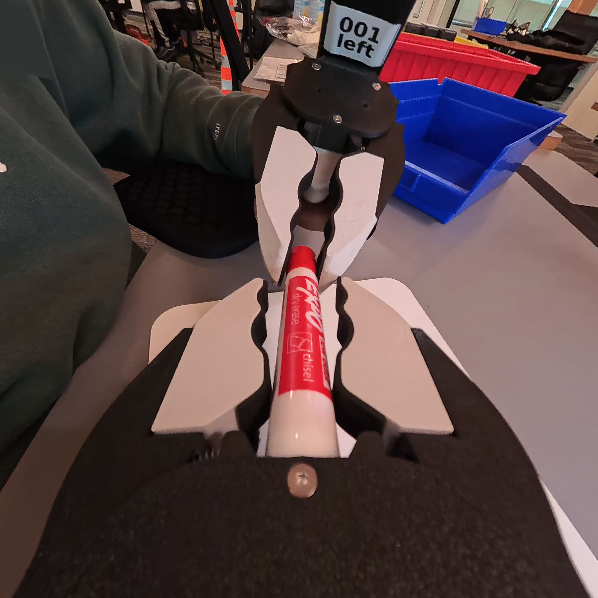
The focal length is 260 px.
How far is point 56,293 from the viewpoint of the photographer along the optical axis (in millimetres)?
164

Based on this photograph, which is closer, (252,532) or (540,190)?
(252,532)

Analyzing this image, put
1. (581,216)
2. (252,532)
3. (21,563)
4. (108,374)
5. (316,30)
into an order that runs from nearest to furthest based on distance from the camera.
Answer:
(252,532) → (21,563) → (108,374) → (581,216) → (316,30)

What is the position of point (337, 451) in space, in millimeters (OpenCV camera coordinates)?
(9, 37, 63)

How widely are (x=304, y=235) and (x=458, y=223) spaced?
22.4cm

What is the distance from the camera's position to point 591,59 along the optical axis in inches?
82.20

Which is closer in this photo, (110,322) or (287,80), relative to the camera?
(287,80)

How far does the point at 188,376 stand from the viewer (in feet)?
0.248

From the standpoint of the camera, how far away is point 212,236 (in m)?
0.252

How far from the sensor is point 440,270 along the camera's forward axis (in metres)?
0.286

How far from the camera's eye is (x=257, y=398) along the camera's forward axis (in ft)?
0.232

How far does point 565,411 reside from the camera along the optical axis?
196 mm

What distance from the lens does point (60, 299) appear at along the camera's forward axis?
16.4 centimetres

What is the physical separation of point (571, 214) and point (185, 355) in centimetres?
59.5

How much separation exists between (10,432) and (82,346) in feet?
0.173

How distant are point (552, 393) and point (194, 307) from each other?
0.975 feet

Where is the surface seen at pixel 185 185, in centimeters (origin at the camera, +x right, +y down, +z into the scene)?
(-13.1, -13.2, 30.2)
